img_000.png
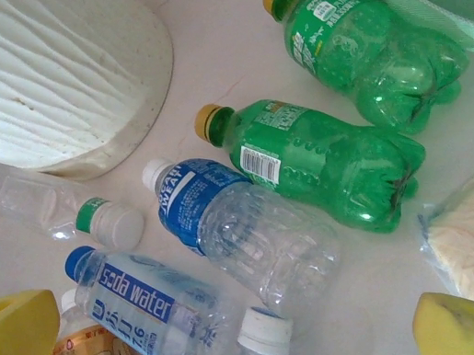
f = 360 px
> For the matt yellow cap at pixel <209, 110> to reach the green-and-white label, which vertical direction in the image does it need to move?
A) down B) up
B) up
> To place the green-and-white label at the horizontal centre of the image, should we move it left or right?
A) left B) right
A) left
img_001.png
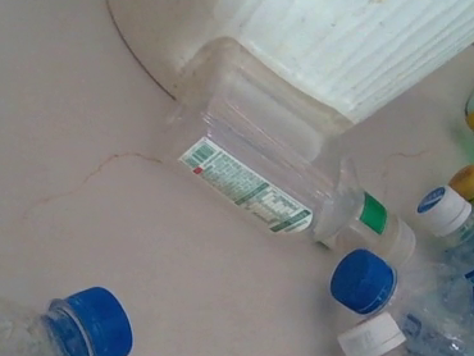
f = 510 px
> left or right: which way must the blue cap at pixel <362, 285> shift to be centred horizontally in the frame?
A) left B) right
A) left
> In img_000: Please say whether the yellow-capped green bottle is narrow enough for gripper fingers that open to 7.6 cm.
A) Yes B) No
A) Yes
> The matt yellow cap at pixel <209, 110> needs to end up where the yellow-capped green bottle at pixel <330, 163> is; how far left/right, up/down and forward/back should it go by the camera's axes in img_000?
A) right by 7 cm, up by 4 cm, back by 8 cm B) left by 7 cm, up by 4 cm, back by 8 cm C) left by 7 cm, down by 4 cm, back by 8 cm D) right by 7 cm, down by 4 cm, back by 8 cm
D) right by 7 cm, down by 4 cm, back by 8 cm
